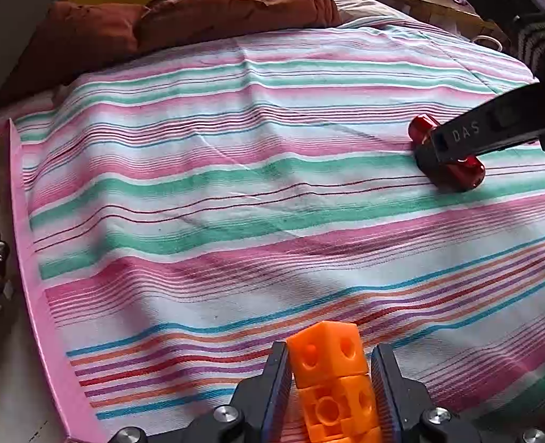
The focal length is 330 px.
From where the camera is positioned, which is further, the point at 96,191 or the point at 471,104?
the point at 471,104

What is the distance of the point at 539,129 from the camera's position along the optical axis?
3.59 inches

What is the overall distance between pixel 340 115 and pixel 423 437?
24.8 cm

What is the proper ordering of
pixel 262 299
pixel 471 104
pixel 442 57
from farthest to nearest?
pixel 442 57 → pixel 471 104 → pixel 262 299

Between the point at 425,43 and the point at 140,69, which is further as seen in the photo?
the point at 425,43

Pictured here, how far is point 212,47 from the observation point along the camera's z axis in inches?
14.47

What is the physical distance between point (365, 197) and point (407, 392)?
0.437 ft

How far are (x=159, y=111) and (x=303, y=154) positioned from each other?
5.32 inches

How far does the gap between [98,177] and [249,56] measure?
235mm

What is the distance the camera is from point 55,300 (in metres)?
0.141

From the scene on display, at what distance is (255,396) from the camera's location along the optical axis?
83mm

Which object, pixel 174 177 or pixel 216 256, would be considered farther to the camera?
pixel 174 177

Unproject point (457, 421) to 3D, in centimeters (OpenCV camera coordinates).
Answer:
(4.5, 5.0, 6.1)

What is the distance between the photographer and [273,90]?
0.288m

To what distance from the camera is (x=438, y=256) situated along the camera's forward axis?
0.537 ft

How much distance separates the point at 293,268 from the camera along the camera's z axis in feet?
0.512

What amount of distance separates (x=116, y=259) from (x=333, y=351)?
11.3 cm

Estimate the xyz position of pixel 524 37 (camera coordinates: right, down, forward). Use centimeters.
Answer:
(9.5, -8.1, 8.8)

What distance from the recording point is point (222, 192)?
0.631 ft

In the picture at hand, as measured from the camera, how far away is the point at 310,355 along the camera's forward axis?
101 mm

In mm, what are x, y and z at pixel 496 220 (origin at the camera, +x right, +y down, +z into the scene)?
(151, -5, 185)

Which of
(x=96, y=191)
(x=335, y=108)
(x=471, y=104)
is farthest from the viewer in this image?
(x=471, y=104)

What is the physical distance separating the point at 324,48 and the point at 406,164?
23.0 centimetres
